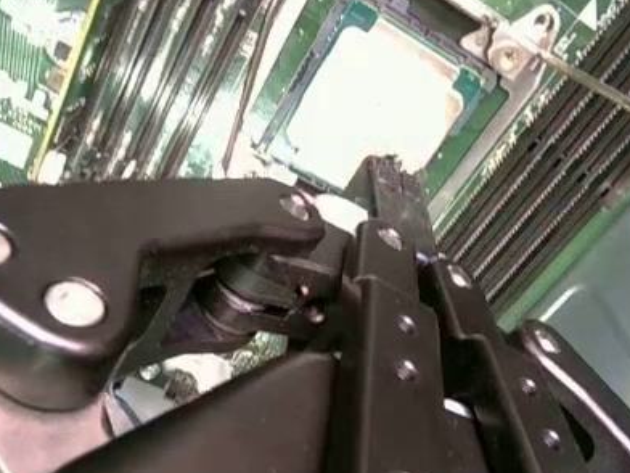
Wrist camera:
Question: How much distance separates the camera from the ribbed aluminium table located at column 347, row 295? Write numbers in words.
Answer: No ribbed aluminium table in this image

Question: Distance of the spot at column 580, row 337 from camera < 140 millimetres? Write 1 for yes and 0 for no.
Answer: 0

